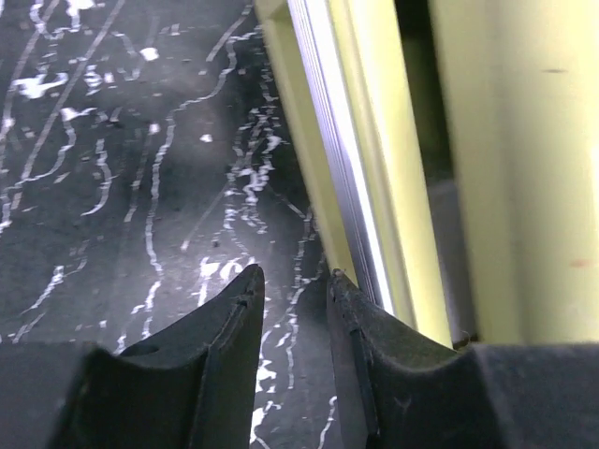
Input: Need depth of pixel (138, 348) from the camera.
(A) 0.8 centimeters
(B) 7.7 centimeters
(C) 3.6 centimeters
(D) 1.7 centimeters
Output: B
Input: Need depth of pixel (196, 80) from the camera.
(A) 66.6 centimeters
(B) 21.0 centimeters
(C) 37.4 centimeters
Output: B
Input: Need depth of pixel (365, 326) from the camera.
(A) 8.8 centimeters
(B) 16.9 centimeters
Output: A
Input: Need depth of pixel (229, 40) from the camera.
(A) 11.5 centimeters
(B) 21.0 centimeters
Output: B
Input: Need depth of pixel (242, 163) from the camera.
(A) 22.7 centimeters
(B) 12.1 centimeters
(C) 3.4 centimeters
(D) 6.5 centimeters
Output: A
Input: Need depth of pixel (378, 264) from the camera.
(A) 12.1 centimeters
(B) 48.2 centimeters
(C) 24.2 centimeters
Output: A
